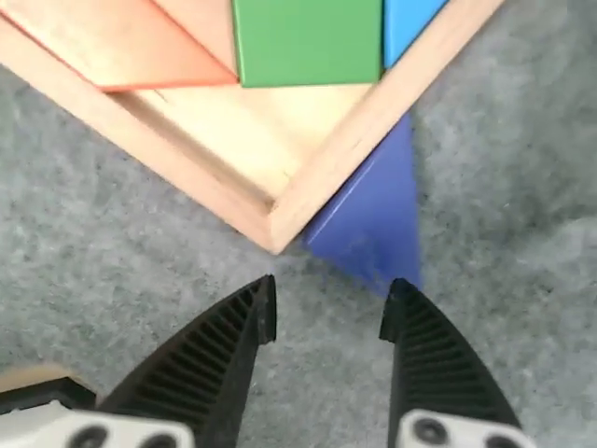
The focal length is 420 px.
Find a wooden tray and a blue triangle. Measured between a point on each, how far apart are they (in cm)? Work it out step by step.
Wooden tray: pixel (262, 156), depth ≈ 12.2 cm
Blue triangle: pixel (366, 231), depth ≈ 12.6 cm
Offset in the image plane ≈ 3.7 cm
Depth offset = 12.6 − 12.2 = 0.4 cm
Distance = √(offset in the image plane² + depth offset²) = √(3.7² + 0.4²) = 3.7 cm
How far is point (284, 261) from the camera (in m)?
0.138
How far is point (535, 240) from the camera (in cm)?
13.8
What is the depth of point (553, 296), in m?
0.147
